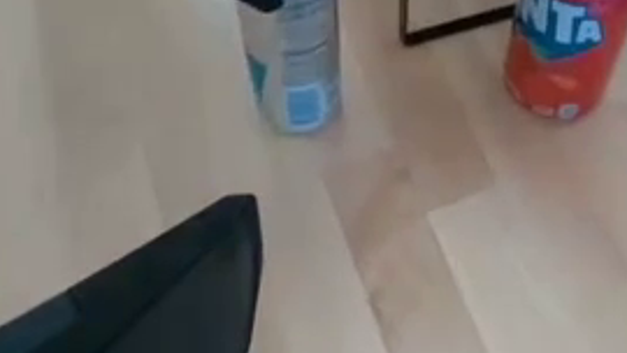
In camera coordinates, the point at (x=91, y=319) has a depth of 2.9 inches.
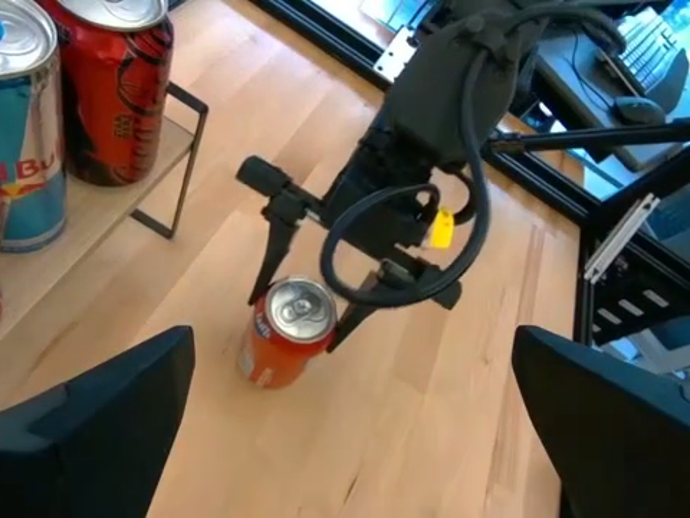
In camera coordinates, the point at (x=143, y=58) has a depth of 8.7 inches.
